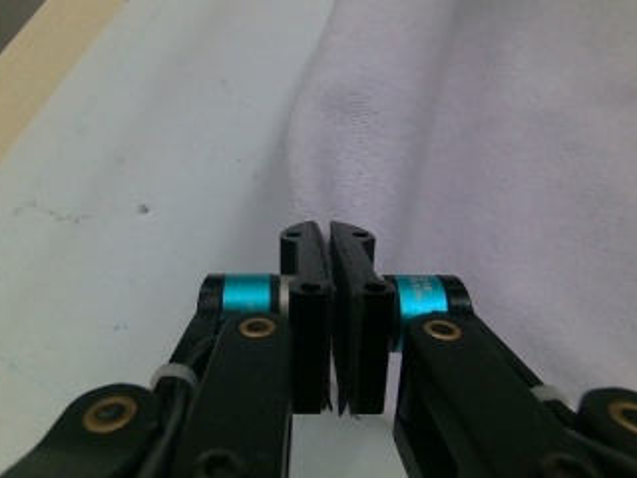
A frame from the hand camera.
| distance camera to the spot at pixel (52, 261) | 20.2 centimetres. |
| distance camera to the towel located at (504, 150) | 21.2 centimetres. |
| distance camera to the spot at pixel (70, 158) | 22.3 centimetres. |
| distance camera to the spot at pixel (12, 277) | 20.0 centimetres. |
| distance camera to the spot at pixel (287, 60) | 23.9 centimetres. |
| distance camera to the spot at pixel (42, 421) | 17.7 centimetres. |
